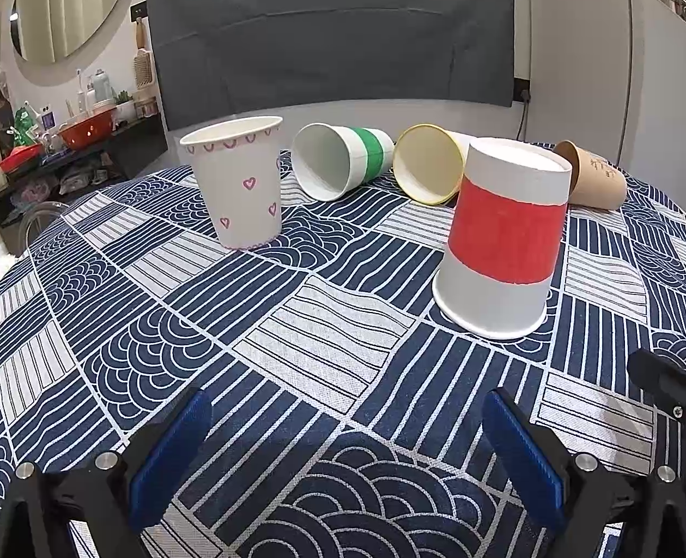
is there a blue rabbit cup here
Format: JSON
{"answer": false}
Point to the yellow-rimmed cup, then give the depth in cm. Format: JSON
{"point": [428, 171], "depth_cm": 29.1}
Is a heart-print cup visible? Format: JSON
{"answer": true}
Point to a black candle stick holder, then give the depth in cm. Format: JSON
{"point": null, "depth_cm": null}
